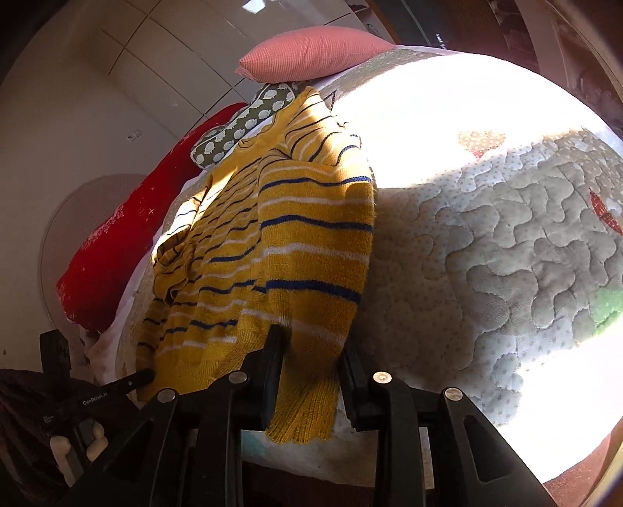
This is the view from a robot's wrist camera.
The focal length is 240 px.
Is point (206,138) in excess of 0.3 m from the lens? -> Yes
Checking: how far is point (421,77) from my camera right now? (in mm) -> ~227 mm
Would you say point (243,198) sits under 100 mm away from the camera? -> No
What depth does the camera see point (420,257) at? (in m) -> ~0.122 m
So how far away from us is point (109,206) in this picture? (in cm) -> ~130.5 cm
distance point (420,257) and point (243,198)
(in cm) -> ~26.6 cm
